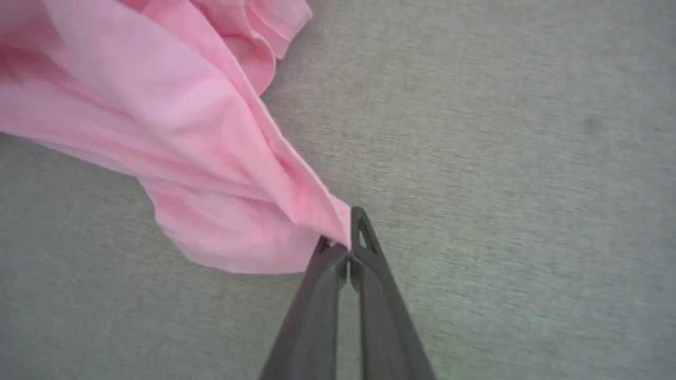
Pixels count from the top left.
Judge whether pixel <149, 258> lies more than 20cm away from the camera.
No

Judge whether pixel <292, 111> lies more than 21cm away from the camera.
No

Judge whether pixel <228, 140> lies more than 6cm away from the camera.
Yes

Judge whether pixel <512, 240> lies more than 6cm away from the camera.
Yes

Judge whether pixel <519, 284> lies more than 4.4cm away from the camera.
Yes

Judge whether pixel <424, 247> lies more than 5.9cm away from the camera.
Yes

